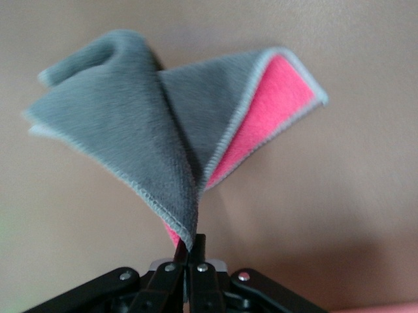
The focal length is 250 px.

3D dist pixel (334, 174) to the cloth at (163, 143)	11.7 cm
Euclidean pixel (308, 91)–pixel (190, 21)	9.4 cm
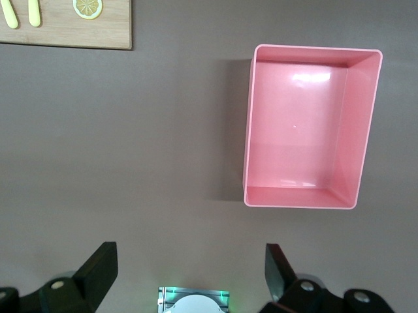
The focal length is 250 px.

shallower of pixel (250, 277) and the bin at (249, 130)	The bin at (249, 130)
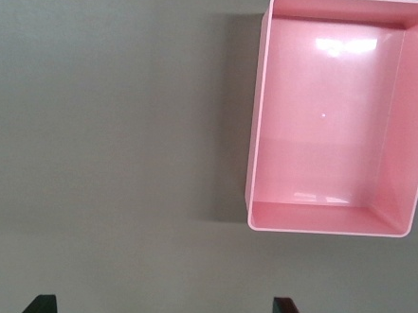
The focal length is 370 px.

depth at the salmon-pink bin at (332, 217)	58.6 cm
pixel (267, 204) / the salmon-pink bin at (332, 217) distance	10.4 cm
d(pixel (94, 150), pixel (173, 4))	26.0 cm
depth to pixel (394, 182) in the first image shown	16.2 cm
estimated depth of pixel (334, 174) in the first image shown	17.2 cm
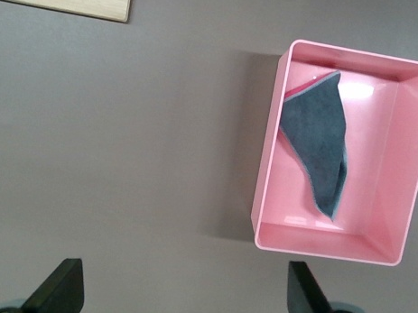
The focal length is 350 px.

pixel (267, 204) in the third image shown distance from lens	61.4 cm
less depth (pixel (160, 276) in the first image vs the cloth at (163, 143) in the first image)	Pixel (160, 276) in the first image
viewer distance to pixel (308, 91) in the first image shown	16.3 cm
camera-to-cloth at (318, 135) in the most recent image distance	60.5 cm
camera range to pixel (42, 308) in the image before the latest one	13.0 cm
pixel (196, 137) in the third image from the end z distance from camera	60.0 cm
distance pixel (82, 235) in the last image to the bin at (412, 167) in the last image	57.0 cm
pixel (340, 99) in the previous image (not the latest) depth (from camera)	59.6 cm
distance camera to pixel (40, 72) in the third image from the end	56.6 cm
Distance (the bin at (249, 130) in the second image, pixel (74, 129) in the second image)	40.9 cm
